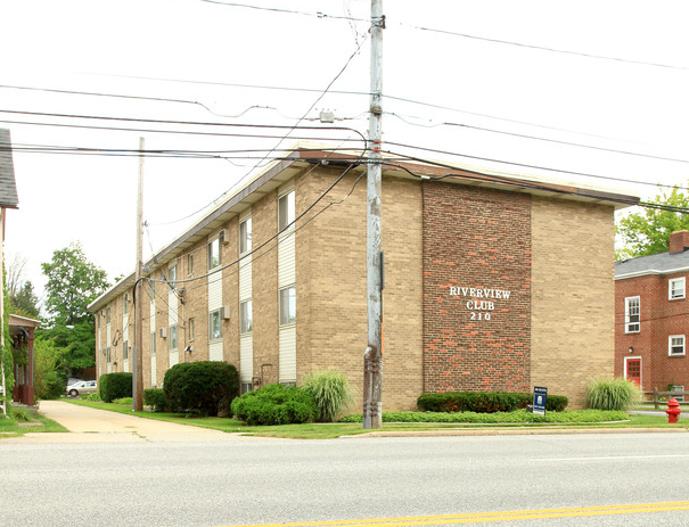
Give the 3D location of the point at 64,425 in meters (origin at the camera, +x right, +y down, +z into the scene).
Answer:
(-7.63, 4.41, 20.56)

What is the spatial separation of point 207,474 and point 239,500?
1814 millimetres

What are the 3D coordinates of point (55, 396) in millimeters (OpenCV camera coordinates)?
(-20321, 9360, 53025)

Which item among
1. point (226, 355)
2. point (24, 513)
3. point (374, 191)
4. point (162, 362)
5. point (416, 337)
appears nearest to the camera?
point (24, 513)

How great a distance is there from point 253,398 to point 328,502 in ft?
42.6

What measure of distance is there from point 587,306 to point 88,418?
17.2m

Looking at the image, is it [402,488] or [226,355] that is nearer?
[402,488]

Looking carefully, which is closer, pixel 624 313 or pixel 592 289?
pixel 592 289

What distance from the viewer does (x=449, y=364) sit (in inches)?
920

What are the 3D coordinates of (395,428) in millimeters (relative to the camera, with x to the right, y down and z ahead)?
(1200, 3868, 17718)

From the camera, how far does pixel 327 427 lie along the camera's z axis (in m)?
18.2

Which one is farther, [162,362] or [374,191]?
[162,362]

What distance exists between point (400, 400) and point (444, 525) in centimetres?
1624

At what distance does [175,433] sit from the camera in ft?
56.6

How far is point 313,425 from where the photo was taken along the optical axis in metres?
19.0

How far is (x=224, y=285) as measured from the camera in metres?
29.3

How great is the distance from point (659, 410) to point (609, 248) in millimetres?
8061

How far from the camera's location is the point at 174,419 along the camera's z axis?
968 inches

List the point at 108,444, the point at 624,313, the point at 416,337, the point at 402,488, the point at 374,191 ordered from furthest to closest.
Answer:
1. the point at 624,313
2. the point at 416,337
3. the point at 374,191
4. the point at 108,444
5. the point at 402,488

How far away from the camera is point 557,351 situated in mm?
25380

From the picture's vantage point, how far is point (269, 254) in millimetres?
25146

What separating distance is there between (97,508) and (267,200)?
62.6 feet

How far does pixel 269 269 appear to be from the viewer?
989 inches
